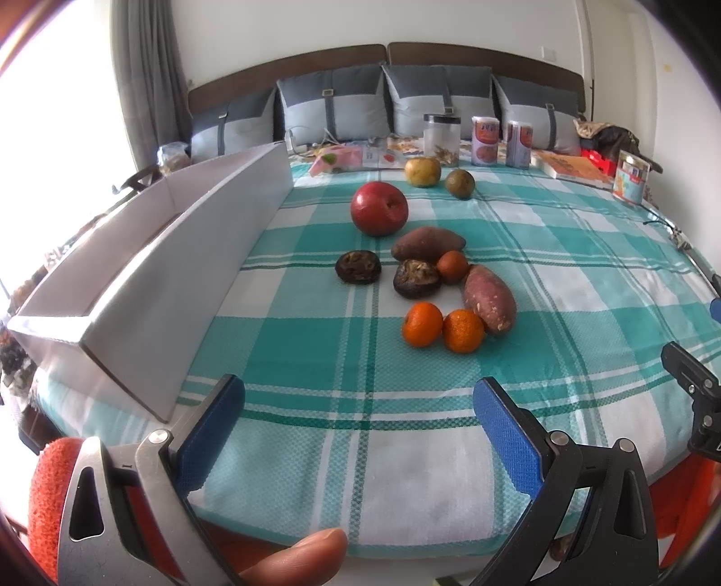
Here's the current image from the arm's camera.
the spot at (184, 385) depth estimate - 19 centimeters
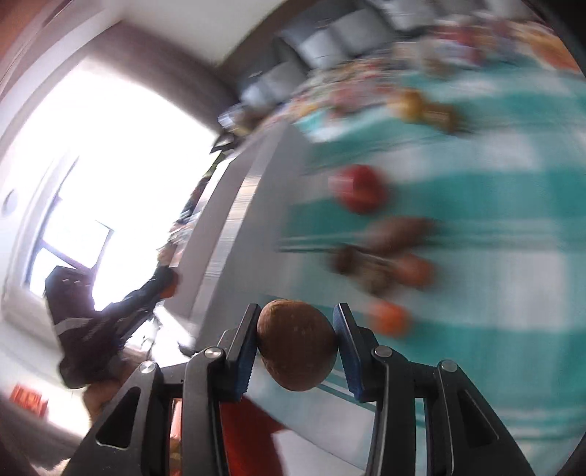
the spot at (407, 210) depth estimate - 24 centimeters
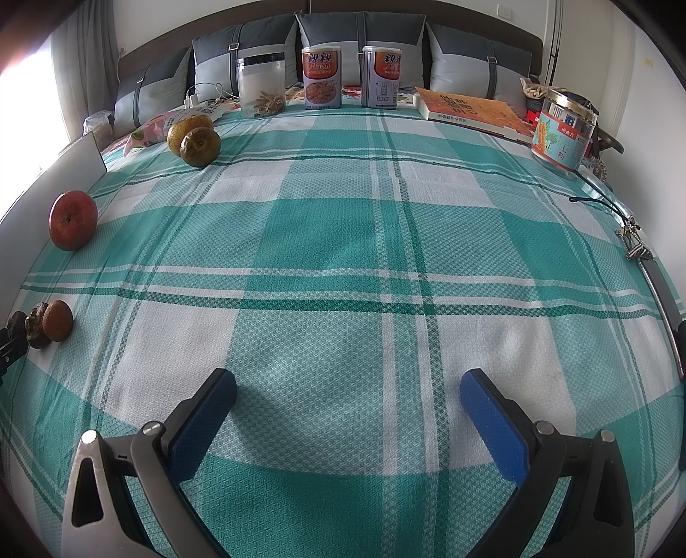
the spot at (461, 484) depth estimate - 8 centimeters
